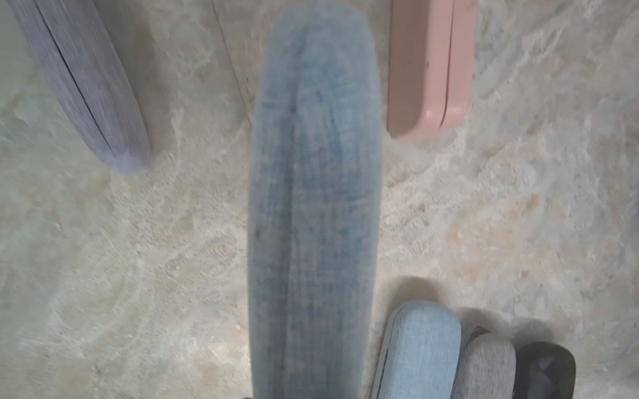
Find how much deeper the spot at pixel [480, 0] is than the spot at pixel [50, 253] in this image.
approx. 4.6 cm
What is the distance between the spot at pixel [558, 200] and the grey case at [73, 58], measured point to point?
approx. 37.4 cm
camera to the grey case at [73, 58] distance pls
approx. 16.6 cm
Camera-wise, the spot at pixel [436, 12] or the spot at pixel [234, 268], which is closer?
the spot at pixel [436, 12]
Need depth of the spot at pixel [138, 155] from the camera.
approx. 18.6 cm
